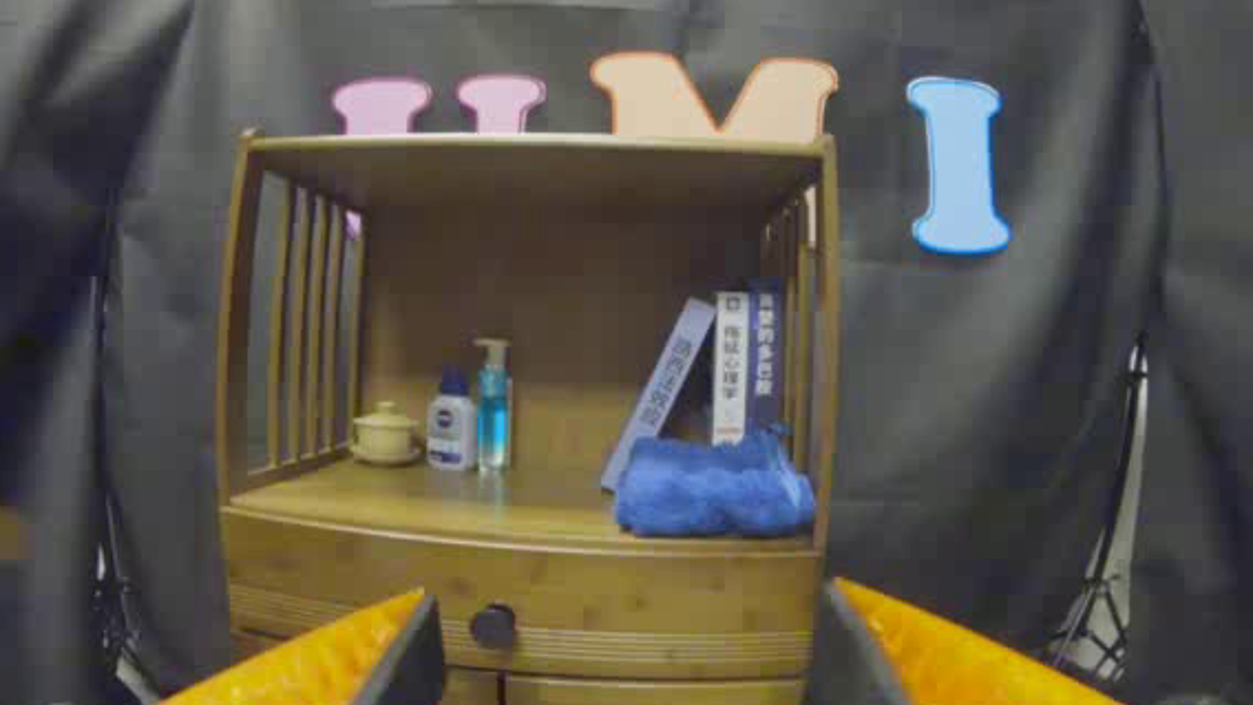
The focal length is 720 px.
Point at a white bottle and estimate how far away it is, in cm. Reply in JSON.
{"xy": [447, 423], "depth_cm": 87.0}
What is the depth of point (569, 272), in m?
0.973
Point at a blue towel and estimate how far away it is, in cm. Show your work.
Pixel: (701, 489)
Opposite edges: (619, 482), (809, 482)
Size in the image = 809 - 619 = 190 px
True size: about 16.4 cm
Distance = focal length * true size / size in the image = 720 * 16.4 / 190 = 62.1 cm
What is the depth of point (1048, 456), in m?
0.988
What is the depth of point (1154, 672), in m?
0.933
